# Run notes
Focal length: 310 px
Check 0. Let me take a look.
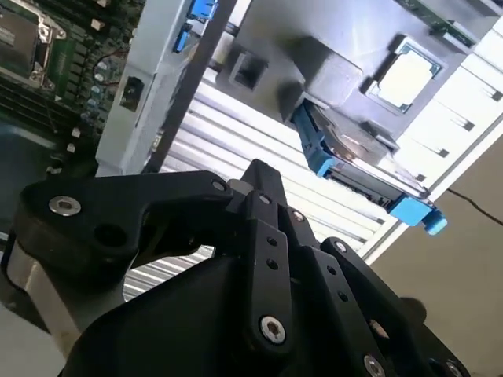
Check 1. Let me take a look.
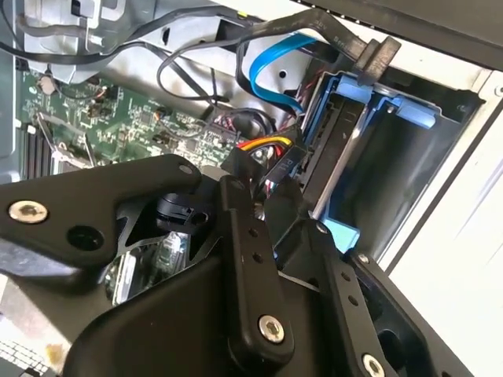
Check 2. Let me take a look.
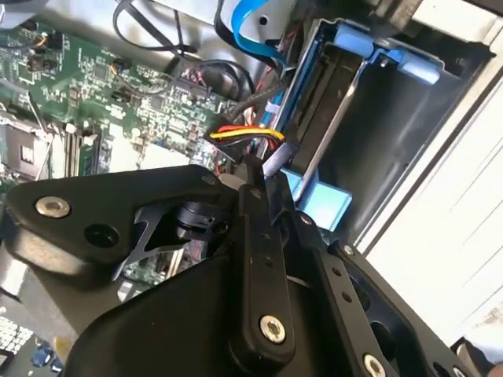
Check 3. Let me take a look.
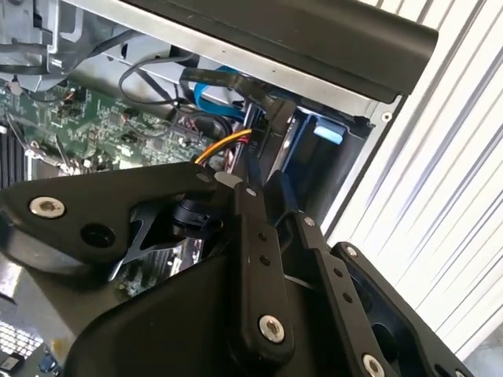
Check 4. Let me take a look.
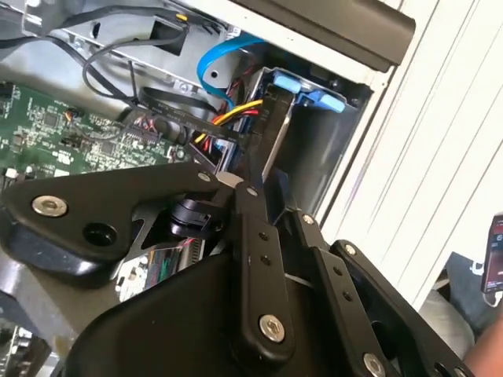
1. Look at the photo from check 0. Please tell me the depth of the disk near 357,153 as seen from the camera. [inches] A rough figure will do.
9 in
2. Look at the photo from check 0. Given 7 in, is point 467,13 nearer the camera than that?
no
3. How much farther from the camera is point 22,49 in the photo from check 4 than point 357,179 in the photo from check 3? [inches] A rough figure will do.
5 in
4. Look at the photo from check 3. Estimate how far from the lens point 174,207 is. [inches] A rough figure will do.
4 in
